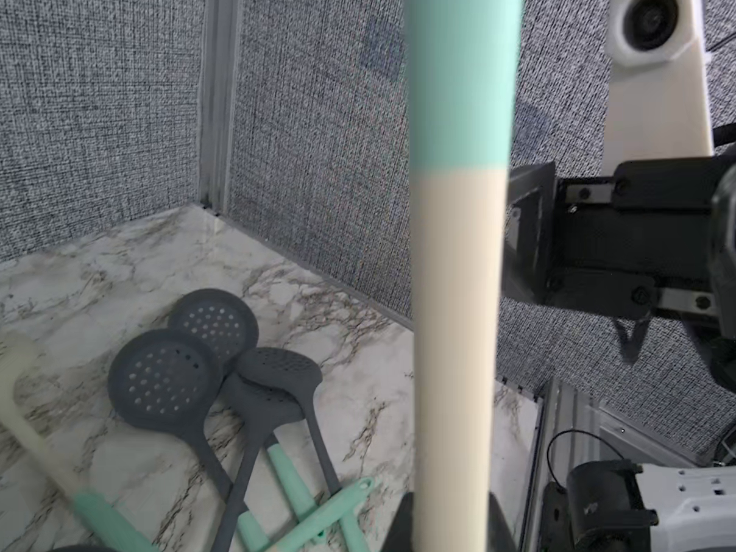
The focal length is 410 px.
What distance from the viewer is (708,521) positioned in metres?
0.300

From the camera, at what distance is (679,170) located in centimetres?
15.1

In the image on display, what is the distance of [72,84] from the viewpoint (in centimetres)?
60.1

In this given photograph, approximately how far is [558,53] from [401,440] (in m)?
0.507

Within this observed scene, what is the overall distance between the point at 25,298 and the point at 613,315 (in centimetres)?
63.0

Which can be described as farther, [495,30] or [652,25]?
[652,25]

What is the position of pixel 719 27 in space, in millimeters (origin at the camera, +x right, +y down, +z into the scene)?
(406, -270, 407)

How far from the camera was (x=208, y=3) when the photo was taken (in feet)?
2.259

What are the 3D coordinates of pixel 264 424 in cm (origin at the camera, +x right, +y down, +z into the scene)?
(-10.2, 14.6, 45.1)

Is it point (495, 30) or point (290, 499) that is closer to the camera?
point (495, 30)

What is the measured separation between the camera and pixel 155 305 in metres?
0.592

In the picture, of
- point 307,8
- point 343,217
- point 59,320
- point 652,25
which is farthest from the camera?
point 343,217

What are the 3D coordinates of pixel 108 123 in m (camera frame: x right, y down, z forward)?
(-0.357, -0.202, 0.659)

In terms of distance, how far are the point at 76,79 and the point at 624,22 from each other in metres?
0.658

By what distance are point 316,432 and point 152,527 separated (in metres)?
0.155

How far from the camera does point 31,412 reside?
453 millimetres

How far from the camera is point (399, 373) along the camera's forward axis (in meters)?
0.601

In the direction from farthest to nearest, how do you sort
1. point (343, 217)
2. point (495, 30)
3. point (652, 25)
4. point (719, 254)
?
point (343, 217), point (652, 25), point (719, 254), point (495, 30)

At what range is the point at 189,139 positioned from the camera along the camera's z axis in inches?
30.60

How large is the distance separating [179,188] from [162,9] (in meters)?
0.266

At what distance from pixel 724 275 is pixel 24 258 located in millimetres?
726

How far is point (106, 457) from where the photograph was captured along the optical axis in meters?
0.432

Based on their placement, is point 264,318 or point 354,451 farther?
point 264,318
